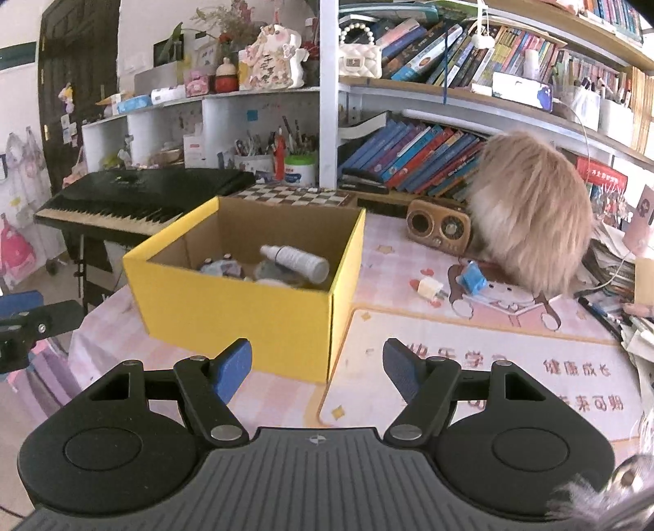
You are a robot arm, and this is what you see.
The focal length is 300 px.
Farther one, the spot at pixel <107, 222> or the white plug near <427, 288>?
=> the spot at pixel <107, 222>
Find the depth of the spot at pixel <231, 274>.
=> 42.0 cm
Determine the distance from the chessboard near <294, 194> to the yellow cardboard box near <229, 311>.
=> 47.2 cm
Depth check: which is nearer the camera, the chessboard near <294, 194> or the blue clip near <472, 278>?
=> the blue clip
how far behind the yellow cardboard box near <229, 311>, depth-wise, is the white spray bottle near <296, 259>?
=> 9.9 cm
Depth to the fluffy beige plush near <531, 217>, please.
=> 40.5 cm
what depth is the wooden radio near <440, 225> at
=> 54.3 cm
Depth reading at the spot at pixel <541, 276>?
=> 41.3 cm
